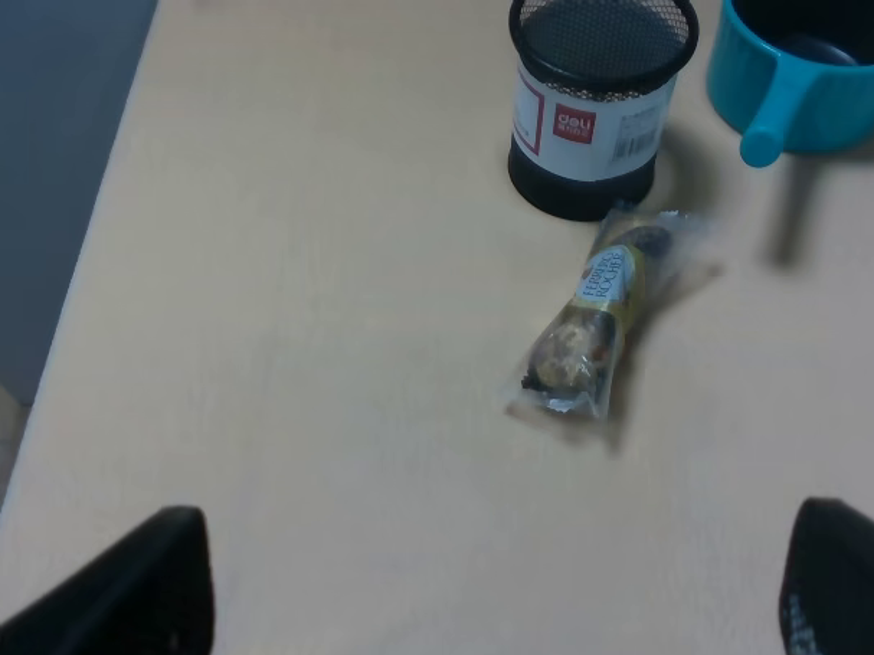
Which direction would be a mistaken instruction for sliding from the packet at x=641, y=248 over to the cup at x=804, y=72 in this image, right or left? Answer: Left
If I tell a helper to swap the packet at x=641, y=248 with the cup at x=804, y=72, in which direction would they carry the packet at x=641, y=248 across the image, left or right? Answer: Right
